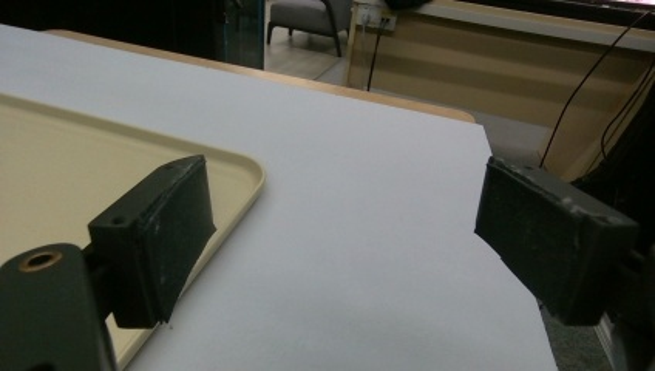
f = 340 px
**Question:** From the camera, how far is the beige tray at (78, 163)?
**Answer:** 26.4 cm

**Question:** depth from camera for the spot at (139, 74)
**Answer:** 44.6 cm

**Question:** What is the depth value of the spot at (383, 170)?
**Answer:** 31.1 cm

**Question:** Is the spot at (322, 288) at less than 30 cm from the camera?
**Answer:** yes

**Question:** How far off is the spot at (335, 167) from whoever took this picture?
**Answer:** 30.6 cm

